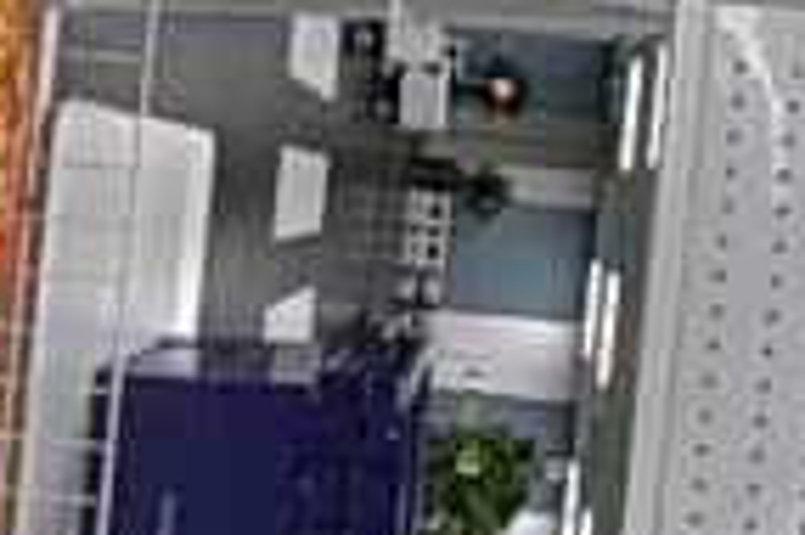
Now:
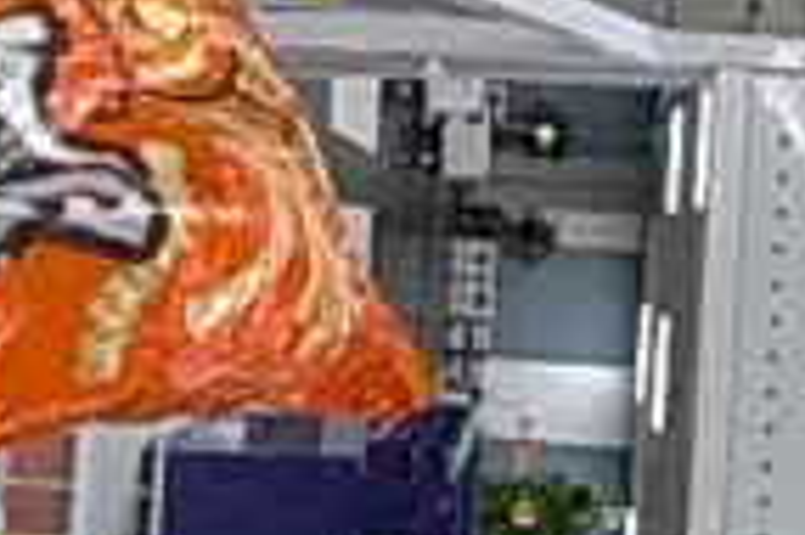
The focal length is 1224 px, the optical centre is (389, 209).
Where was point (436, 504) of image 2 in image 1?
[384, 432]
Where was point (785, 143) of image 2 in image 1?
[741, 68]
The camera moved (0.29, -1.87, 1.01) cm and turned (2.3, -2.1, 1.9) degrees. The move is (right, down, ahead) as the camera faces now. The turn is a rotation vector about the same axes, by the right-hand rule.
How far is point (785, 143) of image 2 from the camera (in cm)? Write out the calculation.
Match in image 1: (741, 68)
Lens distortion: small
Without the rotation = (741, 68) rotated by (-2.3, 2.1, -1.9) degrees = (784, 104)
Shift in y = 104 - 143 = -39 px
Pixels from centre = 104 - 209 = -105 px
Depth = (focal length · move down - pixels from centre · move ahead) / shift = (1224 · (-1.87) - (-105) · 1.01) / (-39) = (-2288.88 - (-106.05)) / (-39) = -2182.83 / (-39) = 56.0 cm
